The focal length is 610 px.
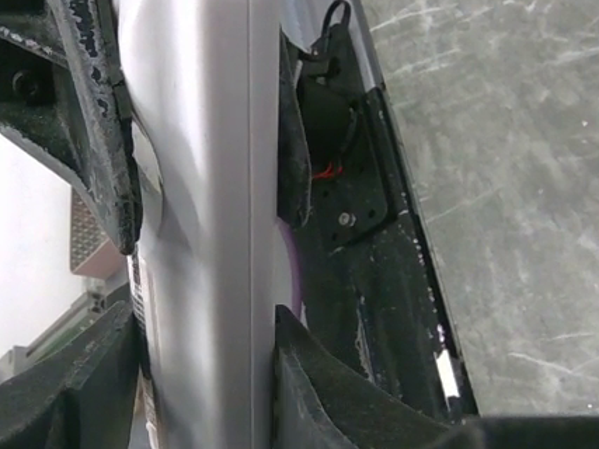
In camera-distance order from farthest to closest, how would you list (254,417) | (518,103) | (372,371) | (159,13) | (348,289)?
(348,289) > (372,371) > (518,103) > (254,417) > (159,13)

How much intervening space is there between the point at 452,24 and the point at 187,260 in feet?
1.356

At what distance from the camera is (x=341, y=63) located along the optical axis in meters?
0.539

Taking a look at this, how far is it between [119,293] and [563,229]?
22.19 inches

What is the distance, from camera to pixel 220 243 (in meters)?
0.098

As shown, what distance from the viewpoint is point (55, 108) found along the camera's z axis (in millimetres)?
142

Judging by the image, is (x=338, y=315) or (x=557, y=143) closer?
(x=557, y=143)

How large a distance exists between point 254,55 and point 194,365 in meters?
0.056

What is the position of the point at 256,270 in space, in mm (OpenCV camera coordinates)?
(-8, 8, 102)

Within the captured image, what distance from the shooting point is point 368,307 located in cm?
46.0

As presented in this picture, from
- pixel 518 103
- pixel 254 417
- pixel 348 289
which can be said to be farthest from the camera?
pixel 348 289

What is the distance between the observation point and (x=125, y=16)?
93 mm

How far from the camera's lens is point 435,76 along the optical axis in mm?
463

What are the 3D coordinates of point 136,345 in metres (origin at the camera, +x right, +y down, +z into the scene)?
(-0.034, 0.025, 0.122)

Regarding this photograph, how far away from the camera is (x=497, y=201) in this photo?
0.403 metres

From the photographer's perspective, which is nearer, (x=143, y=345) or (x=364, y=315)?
(x=143, y=345)

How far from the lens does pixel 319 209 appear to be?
51.6cm

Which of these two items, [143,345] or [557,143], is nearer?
[143,345]

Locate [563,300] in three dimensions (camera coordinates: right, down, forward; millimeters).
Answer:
(146, 43, 358)

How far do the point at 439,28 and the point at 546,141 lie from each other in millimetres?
133

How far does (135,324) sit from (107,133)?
0.156 feet

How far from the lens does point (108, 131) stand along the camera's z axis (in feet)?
0.300
